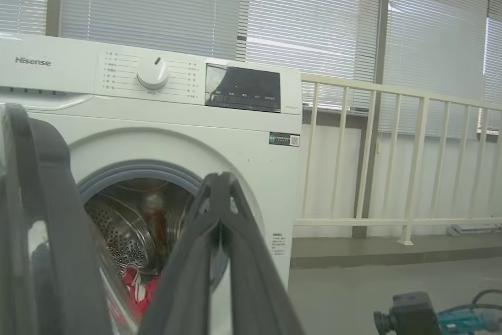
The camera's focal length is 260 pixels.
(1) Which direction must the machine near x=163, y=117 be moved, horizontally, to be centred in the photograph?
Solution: Right.
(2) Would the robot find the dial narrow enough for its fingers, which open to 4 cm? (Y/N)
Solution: N.
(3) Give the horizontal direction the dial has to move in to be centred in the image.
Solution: Right.
